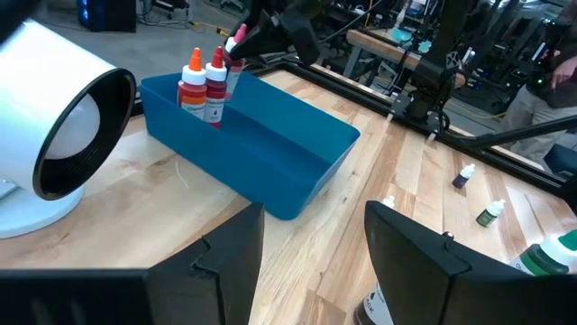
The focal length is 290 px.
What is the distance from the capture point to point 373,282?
11.83 inches

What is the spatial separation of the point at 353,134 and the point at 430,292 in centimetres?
37.7

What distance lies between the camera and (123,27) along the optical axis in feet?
9.54

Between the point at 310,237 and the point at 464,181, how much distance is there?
1.180 ft

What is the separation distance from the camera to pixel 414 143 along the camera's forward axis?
0.64 meters

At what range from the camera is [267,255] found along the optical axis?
0.29 m

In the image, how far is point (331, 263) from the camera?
11.94 inches

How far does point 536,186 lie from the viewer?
25.65 inches

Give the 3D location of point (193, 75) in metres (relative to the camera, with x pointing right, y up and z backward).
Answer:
(-0.115, 0.106, -0.343)

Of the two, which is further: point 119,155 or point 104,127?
point 119,155

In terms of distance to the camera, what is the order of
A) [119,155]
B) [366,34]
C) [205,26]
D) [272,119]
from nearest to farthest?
[119,155], [272,119], [366,34], [205,26]

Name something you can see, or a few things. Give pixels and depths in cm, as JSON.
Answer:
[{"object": "bottle", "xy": [235, 73], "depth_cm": 40.8}]

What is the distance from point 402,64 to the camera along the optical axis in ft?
6.17

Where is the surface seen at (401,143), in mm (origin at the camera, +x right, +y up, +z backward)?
(238, 47, -625)

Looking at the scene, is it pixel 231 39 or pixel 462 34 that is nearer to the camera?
pixel 231 39

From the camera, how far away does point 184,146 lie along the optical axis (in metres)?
0.36

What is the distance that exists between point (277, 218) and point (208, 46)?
3.36 meters

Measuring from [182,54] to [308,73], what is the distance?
2.49m
